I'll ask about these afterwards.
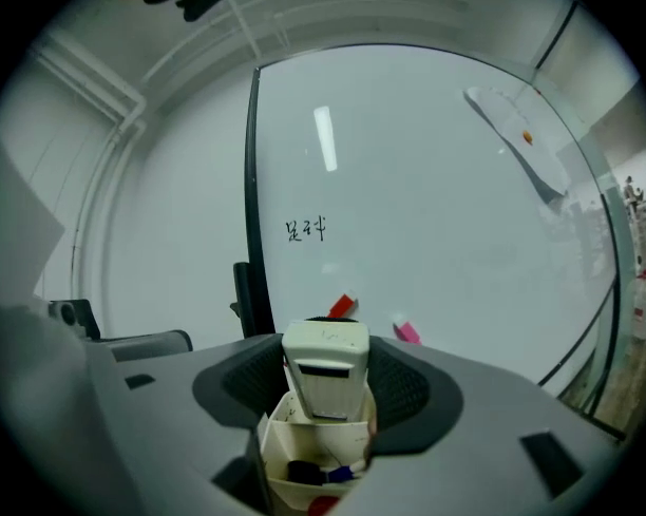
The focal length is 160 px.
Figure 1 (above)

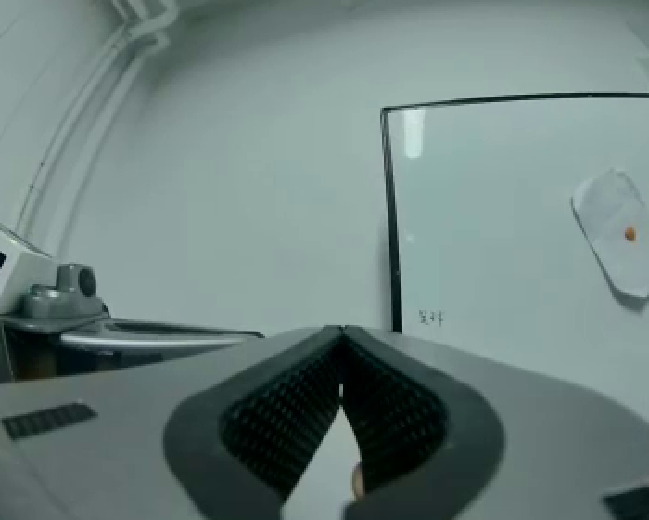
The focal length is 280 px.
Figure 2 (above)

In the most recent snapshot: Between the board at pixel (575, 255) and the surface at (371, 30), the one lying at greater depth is the surface at (371, 30).
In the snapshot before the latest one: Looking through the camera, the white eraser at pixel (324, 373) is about 8.0 cm away.
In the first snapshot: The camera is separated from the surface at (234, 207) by 43.0 cm.
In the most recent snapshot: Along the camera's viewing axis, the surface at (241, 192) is 117.1 cm out.
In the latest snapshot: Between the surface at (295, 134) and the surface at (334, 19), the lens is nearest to the surface at (295, 134).
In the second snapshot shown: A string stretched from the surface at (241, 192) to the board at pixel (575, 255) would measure 117.1 cm.
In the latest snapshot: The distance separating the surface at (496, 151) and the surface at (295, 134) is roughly 87.5 cm.
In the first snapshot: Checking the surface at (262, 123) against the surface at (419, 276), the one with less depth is the surface at (419, 276).
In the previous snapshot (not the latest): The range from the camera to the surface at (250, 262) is 19.1 cm.
